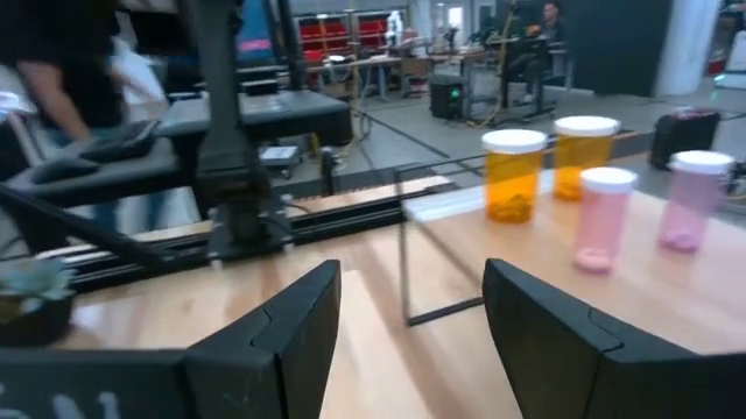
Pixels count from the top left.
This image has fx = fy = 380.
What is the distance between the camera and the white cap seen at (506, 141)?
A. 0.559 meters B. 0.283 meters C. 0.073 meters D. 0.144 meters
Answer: B
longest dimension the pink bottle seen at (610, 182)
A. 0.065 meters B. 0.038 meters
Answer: A
